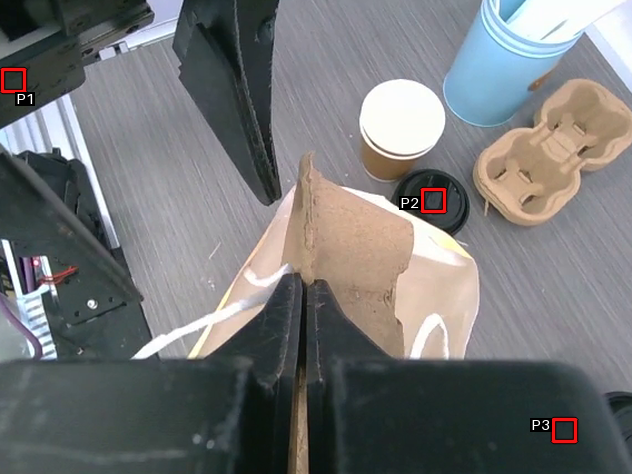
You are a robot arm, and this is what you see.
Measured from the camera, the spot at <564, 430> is 3 cm away.
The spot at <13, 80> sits 13 cm from the camera.
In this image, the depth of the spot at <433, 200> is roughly 50 cm.
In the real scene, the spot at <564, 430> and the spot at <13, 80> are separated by 16 cm, point to point.
